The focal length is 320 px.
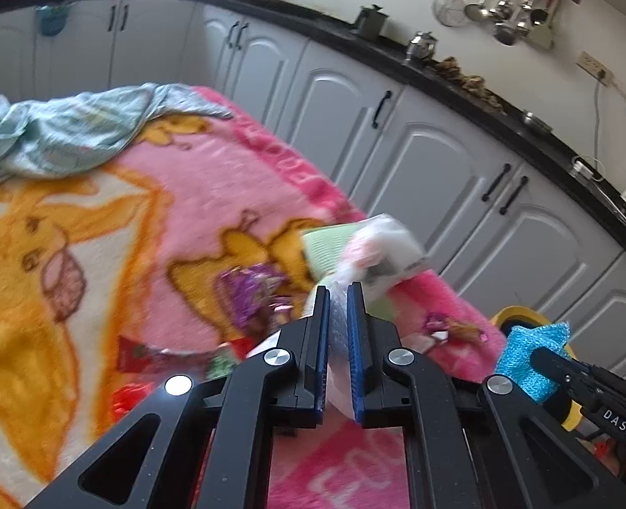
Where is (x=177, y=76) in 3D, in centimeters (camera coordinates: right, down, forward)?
(-76.9, -95.2, 141.7)

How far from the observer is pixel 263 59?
105.9cm

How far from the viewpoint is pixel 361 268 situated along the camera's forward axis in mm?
237

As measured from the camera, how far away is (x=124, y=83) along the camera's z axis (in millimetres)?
1201

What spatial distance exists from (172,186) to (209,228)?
0.09 m

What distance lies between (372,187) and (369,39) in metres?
0.75

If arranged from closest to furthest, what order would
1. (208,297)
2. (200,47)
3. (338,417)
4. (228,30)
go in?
(338,417)
(208,297)
(228,30)
(200,47)

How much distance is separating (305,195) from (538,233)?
67.0 centimetres

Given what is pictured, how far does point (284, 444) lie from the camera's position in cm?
21.1

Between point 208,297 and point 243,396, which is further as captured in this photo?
point 208,297

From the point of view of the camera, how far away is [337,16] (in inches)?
51.36

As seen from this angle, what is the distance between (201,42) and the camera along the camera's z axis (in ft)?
4.07

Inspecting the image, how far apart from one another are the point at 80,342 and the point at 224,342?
12.9cm

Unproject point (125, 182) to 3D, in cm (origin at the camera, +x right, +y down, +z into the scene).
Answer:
(-23.8, -8.4, 33.9)

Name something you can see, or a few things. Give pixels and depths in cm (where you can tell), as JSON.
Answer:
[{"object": "white foam net sleeve", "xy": [337, 357]}, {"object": "pink cartoon blanket", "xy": [79, 255], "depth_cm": 25.0}, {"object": "crumpled pale green cloth", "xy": [27, 138]}]

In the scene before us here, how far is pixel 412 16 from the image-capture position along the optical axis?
108.9 centimetres

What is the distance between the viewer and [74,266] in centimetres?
24.1

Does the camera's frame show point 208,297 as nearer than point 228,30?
Yes
